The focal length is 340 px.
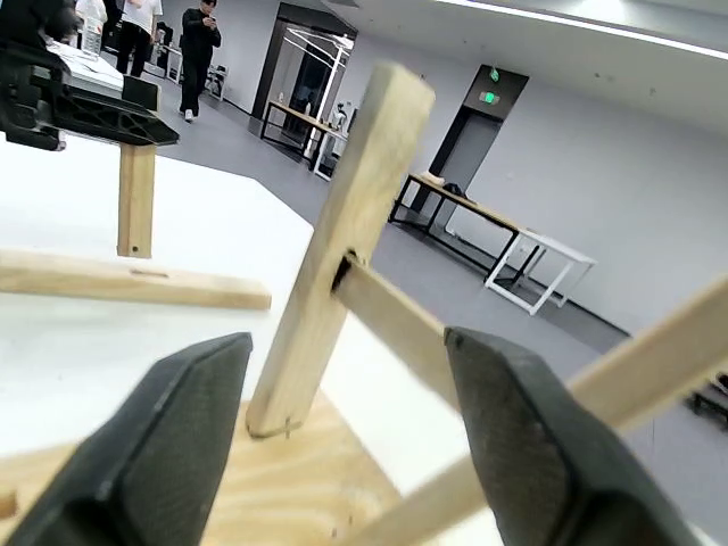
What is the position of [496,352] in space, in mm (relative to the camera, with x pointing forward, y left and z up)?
(75, -29, -12)

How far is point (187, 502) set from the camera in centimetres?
6.7

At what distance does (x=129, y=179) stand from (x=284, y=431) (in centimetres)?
22.5

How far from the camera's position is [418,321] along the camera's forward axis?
0.16 metres

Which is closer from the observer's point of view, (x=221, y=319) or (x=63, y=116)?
(x=63, y=116)

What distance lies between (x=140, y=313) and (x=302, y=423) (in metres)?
0.17

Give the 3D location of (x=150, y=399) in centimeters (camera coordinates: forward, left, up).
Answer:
(6.2, 3.8, -1.8)

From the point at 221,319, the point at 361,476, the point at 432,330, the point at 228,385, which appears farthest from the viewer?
the point at 221,319

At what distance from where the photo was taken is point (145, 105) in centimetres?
25.5

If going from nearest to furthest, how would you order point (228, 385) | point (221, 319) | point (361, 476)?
point (228, 385) → point (361, 476) → point (221, 319)

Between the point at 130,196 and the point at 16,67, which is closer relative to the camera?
the point at 16,67

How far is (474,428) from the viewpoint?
0.08 meters

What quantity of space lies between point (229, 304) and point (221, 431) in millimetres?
275

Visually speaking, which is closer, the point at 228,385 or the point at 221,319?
the point at 228,385

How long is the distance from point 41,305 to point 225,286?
0.14 metres

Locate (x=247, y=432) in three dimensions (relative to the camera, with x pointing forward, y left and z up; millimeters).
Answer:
(224, 73, -87)

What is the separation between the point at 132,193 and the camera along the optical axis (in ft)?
0.89

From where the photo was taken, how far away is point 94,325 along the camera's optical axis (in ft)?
0.86

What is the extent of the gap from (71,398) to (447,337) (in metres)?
0.23

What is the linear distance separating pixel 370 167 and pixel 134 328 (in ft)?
0.74

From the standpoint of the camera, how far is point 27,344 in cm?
22.7

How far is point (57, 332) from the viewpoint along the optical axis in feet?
0.80

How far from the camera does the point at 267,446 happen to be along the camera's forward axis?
8.73 inches
